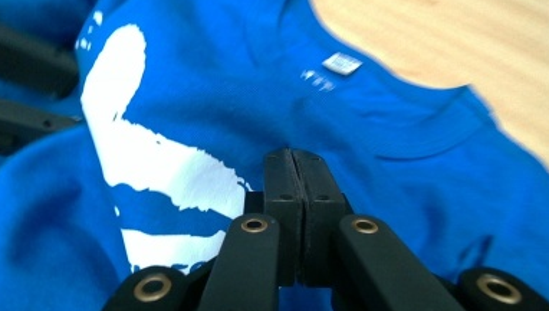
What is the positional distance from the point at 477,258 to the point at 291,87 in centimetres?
9.5

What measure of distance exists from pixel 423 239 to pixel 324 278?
51 mm

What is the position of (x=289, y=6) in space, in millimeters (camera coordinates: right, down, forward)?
(8, -85, 177)

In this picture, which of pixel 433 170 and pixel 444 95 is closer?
pixel 433 170

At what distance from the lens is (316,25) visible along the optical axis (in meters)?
0.172

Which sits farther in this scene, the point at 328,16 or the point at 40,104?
the point at 328,16

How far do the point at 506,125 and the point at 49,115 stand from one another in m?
0.190

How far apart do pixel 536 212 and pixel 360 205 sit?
0.066 metres

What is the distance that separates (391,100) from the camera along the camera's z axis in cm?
14.7

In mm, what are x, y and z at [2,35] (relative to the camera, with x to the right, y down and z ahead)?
(-87, -38, 96)

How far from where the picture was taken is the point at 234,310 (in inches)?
1.75

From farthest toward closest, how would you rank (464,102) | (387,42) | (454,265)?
(387,42) > (464,102) > (454,265)

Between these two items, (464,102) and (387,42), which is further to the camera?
(387,42)

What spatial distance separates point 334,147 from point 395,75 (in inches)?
2.48

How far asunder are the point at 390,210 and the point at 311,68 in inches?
3.20

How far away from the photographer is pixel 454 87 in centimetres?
16.1

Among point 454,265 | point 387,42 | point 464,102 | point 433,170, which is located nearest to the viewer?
point 454,265

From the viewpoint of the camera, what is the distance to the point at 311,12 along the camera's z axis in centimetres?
17.6

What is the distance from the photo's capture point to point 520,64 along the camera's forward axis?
0.172 meters

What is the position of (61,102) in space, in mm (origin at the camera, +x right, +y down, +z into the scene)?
(-95, -23, 134)

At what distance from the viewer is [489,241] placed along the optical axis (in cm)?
10.7

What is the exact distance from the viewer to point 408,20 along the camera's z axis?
18.3 cm

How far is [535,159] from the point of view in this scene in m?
0.141
